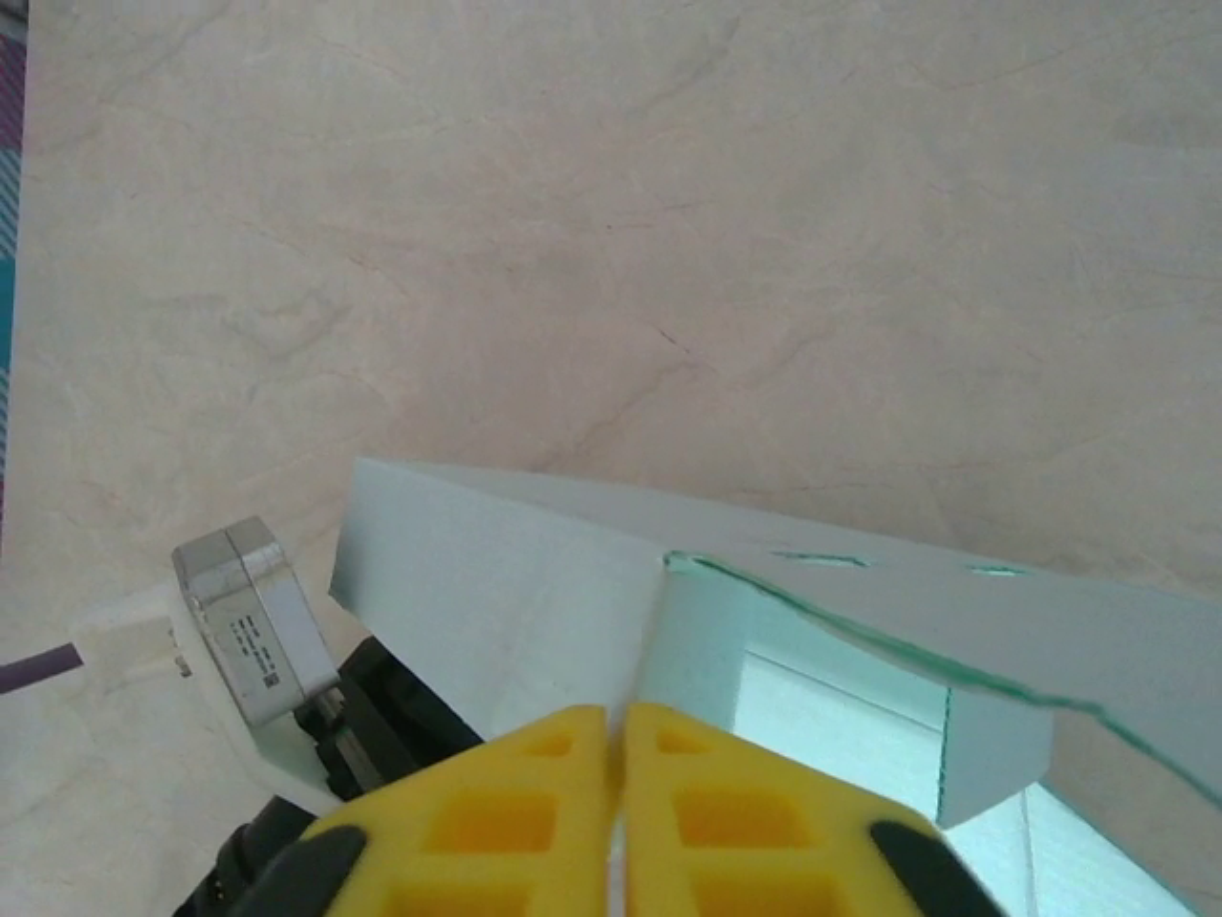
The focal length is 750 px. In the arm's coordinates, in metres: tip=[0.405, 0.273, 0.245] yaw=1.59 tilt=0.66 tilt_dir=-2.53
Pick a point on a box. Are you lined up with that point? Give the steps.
Box: at (497, 593)
Spot straight below the gripper: (839, 584)
Error right in the image: about -0.037 m
Error up in the image: about 0.015 m
Image right, in the arm's axes = (cos(yaw), sin(yaw)) = (cos(1.59), sin(1.59)) = (-0.019, 1.000)
Image up, in the arm's axes = (-sin(yaw), cos(yaw)) = (-1.000, -0.019)
Move = error right * image right + error up * image up = -0.037 * (-0.019, 1.000) + 0.015 * (-1.000, -0.019) = (-0.014, -0.037) m
Goal = tip + move = (0.405, 0.273) + (-0.014, -0.037) = (0.391, 0.236) m
Length of the move = sqrt((-0.014)^2 + (-0.037)^2) = 0.040 m
Lined up (within 0.02 m)? 0.040 >= 0.02, so no
